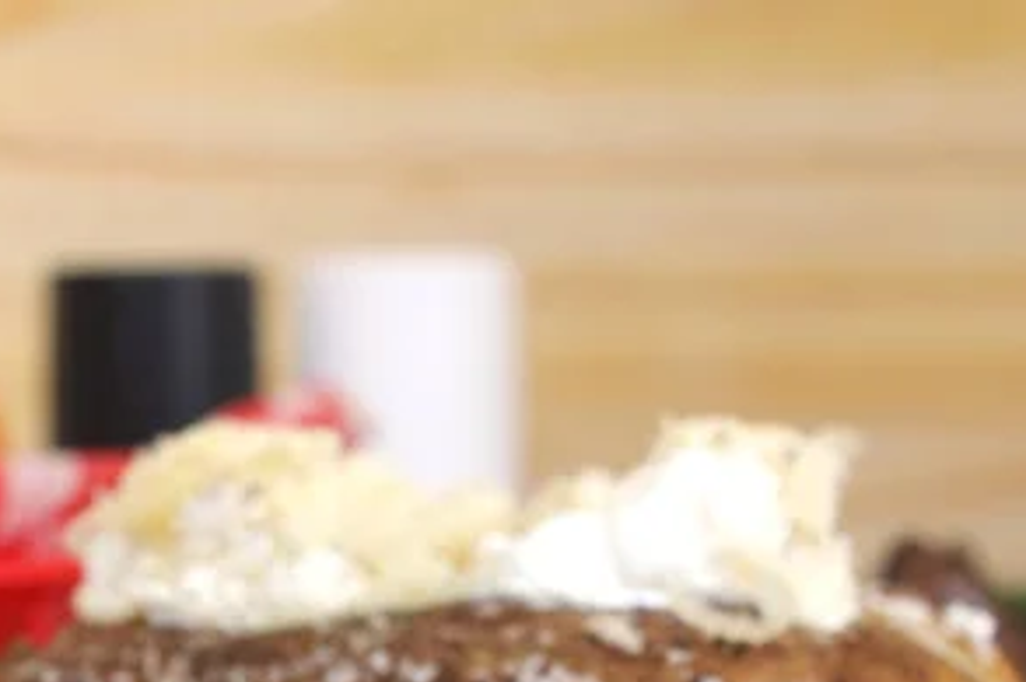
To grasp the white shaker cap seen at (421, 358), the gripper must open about 4 cm.
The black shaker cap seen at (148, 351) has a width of 4 cm.
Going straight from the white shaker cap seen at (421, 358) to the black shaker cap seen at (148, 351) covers 9 cm.
